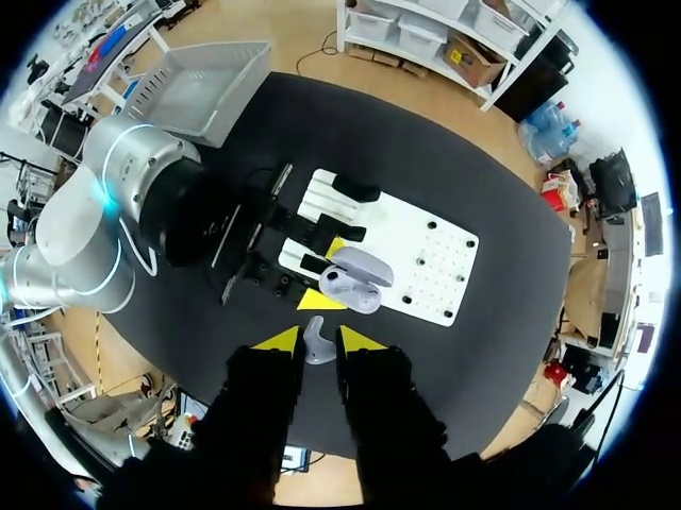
**Camera distance of the point at (159, 313)?**
Around 326 millimeters.

**Camera distance of the point at (261, 321)?**
Around 324 millimeters.

**Camera distance of the point at (209, 290)?**
Around 328 millimeters.

**Camera distance of the point at (178, 341)?**
Around 323 millimeters.

